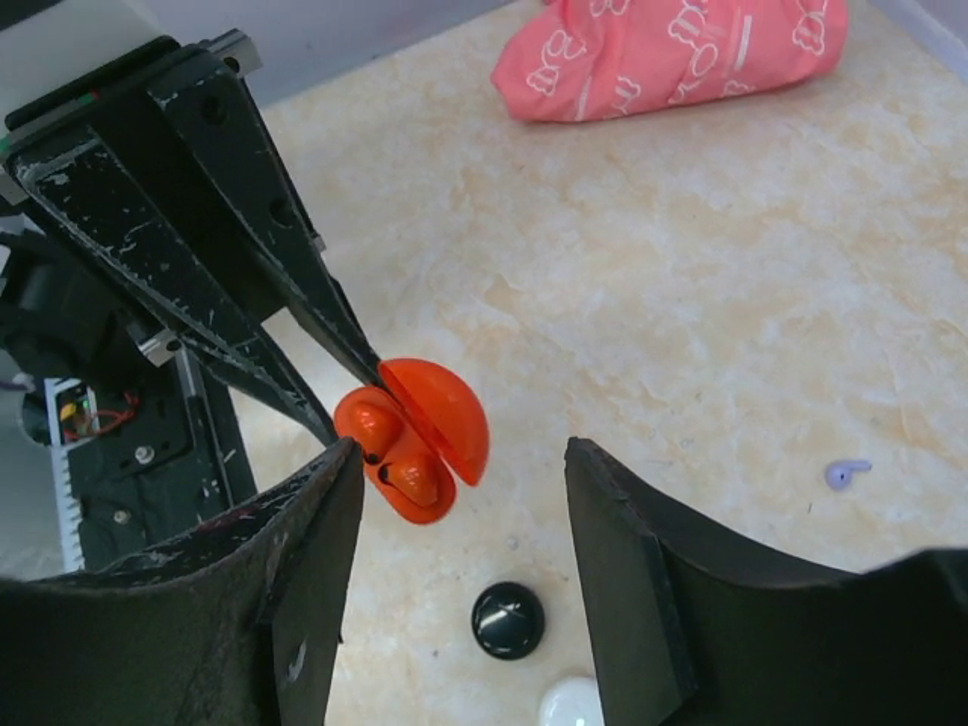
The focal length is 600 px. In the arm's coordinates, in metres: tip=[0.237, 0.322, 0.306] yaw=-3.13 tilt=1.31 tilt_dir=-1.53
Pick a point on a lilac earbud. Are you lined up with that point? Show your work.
Lilac earbud: at (838, 472)
Going straight down, the gripper lands at: (479, 473)
Gap right in the image ≈ 0.222 m
Gap up in the image ≈ 0.060 m
Image right, in the arm's axes = (cos(yaw), sin(yaw)) = (cos(-3.13), sin(-3.13)) = (-1.000, -0.012)
Image up, in the arm's axes = (-sin(yaw), cos(yaw)) = (0.012, -1.000)
Move = gap right · image right + gap up · image up = 0.222 · (-1.000, -0.012) + 0.060 · (0.012, -1.000) = (-0.221, -0.063) m
Target = tip + move = (0.237, 0.322) + (-0.221, -0.063) = (0.016, 0.259) m
Distance to move = √((-0.221)² + (-0.063)²) = 0.230 m
Lined up (within 0.02 m)? 0.230 ≥ 0.02, so no
